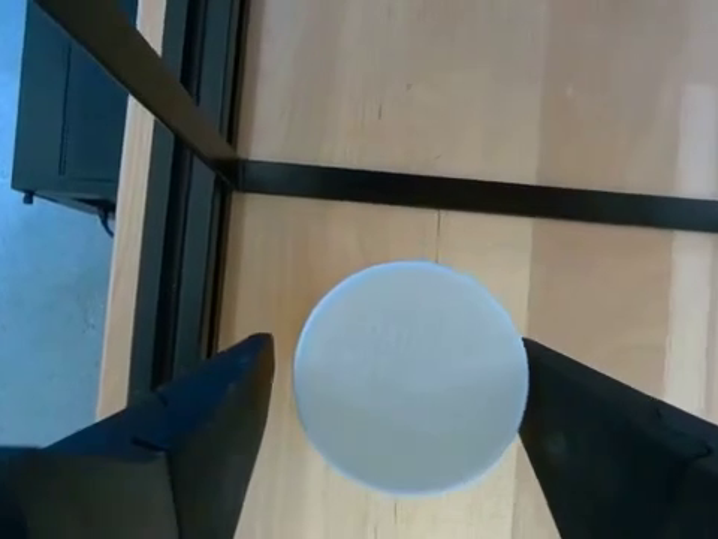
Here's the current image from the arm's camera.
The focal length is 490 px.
The photo places the point at column 401, row 351 at a depth of 94 mm.
Measured from the camera, the point at column 615, row 280 is 161 mm away.
Looking through the camera, the pale cap @ column 412, row 379 is about 94 mm away.
The point at column 325, row 485 appears at a camera distance of 152 mm.
